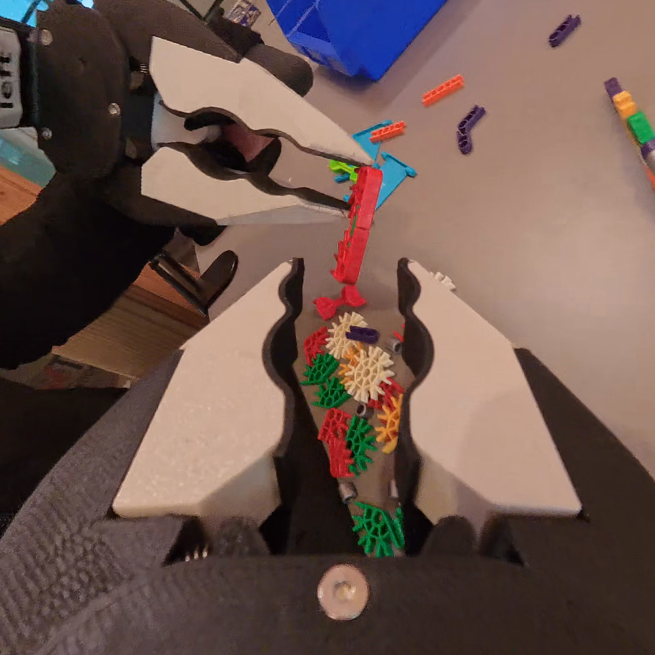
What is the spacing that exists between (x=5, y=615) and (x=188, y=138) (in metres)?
0.201

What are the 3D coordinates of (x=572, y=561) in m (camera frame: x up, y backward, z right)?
(-0.031, -0.056, 0.033)

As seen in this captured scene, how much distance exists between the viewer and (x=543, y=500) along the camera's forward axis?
64mm

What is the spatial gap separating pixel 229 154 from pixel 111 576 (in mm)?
211

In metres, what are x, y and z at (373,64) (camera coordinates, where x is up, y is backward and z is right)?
(0.286, -0.432, 0.051)

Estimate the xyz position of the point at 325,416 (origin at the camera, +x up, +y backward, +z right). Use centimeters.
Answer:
(-6.1, -29.8, 0.0)

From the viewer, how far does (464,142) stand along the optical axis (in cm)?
31.3

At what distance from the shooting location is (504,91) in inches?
12.23

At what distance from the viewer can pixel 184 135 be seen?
8.01 inches

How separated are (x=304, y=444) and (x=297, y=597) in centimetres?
24.6

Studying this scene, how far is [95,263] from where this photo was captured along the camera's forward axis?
35.4 centimetres

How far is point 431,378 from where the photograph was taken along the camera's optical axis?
85 millimetres

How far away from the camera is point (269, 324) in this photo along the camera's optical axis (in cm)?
10.1

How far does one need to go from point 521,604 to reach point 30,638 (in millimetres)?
57

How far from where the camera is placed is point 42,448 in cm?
26.2

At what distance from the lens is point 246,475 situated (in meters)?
0.069
